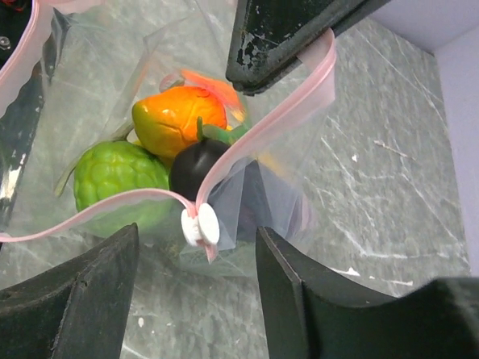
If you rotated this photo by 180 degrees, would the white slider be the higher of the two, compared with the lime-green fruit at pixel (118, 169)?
Yes.
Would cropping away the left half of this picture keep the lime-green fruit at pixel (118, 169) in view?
No.
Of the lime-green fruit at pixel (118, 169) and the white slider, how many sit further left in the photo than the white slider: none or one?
One.
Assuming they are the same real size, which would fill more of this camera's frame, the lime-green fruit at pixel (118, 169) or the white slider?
The white slider.
